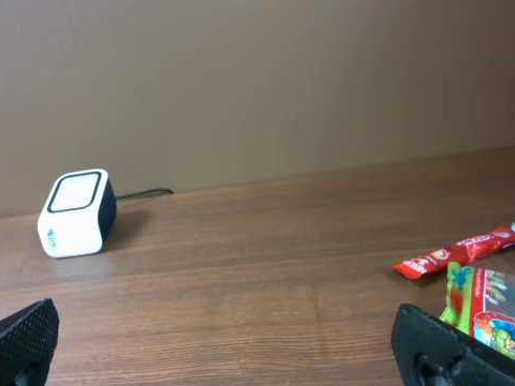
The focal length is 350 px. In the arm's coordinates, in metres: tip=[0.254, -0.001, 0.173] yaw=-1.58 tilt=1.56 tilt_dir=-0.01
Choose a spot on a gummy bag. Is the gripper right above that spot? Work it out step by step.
Gummy bag: pixel (506, 311)
Spot straight below the gripper: below the picture
Offset right in the picture ≈ 0.197 m
Offset up in the picture ≈ 0.133 m
Picture right, in the arm's axes = (cos(yaw), sin(yaw)) = (cos(-1.58), sin(-1.58)) = (-0.009, -1.000)
Picture up, in the arm's axes = (-sin(yaw), cos(yaw)) = (1.000, -0.009)
Move = offset right · picture right + offset up · picture up = 0.197 · (-0.009, -1.000) + 0.133 · (1.000, -0.009) = (0.131, -0.198) m
Target = tip + move = (0.254, -0.001) + (0.131, -0.198) = (0.385, -0.199) m
Length of the move = √(0.131² + (-0.198)²) = 0.237 m
Lined up (within 0.02 m)? 0.237 ≥ 0.02, so no
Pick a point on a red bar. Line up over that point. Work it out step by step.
Red bar: pixel (460, 254)
Spot straight below the gripper: below the picture
Offset right in the picture ≈ 0.223 m
Offset up in the picture ≈ 0.231 m
Picture right, in the arm's axes = (cos(yaw), sin(yaw)) = (cos(-1.58), sin(-1.58)) = (-0.009, -1.000)
Picture up, in the arm's axes = (-sin(yaw), cos(yaw)) = (1.000, -0.009)
Move = offset right · picture right + offset up · picture up = 0.223 · (-0.009, -1.000) + 0.231 · (1.000, -0.009) = (0.229, -0.225) m
Target = tip + move = (0.254, -0.001) + (0.229, -0.225) = (0.483, -0.226) m
Length of the move = √(0.229² + (-0.225)²) = 0.321 m
Lined up before the move (within 0.02 m)? 0.321 ≥ 0.02, so no
